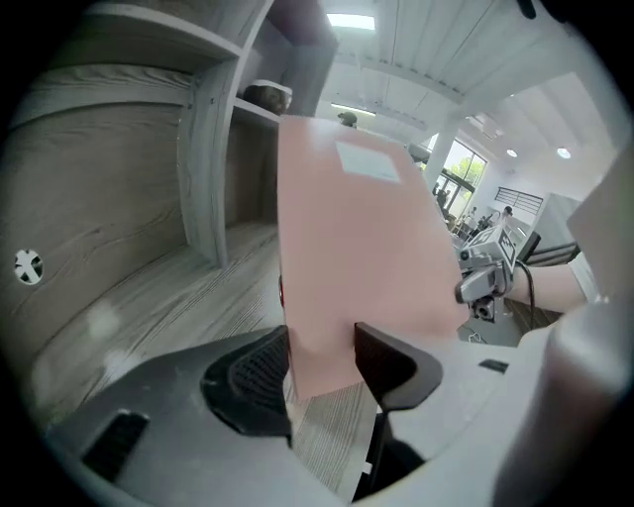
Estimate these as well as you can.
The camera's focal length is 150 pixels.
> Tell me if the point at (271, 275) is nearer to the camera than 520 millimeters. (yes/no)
yes
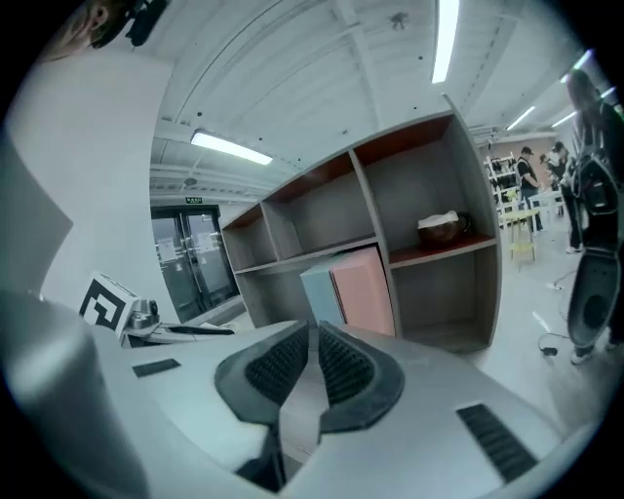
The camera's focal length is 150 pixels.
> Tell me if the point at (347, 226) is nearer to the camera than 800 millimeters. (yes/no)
yes
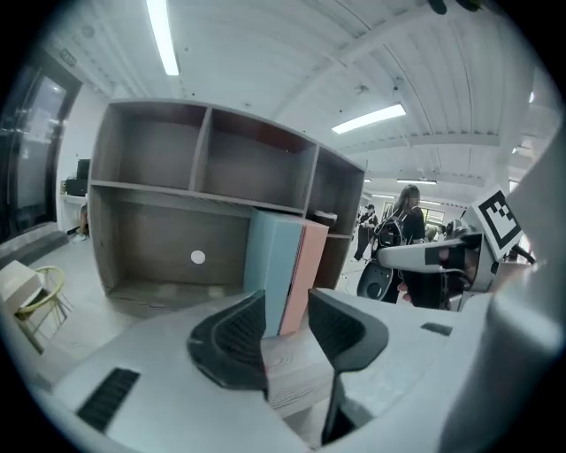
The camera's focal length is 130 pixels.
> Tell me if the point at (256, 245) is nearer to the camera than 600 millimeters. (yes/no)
yes
